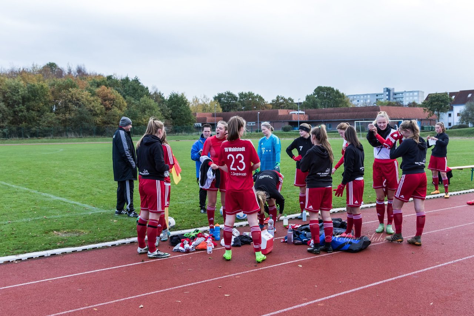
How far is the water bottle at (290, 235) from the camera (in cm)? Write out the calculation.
Edges: (289, 225), (290, 244)
Actual span ≈ 33.9 cm
Span in the image = √((290 - 289)² + (244 - 225)²) = 19 px
Focal length ≈ 380 px
Depth = focal length × actual span / span in the image = 380 × 33.9 / 19 = 678.0 cm
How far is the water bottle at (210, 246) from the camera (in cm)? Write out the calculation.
Edges: (209, 237), (209, 253)
Actual span ≈ 26.8 cm
Span in the image = 253 - 237 = 16 px
Depth = focal length × actual span / span in the image = 380 × 26.8 / 16 = 636.5 cm
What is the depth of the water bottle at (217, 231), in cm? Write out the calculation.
Edges: (216, 223), (217, 240)
Actual span ≈ 31.2 cm
Span in the image = √((217 - 216)² + (240 - 223)²) = 17 px
Depth = focal length × actual span / span in the image = 380 × 31.2 / 17 = 697.4 cm
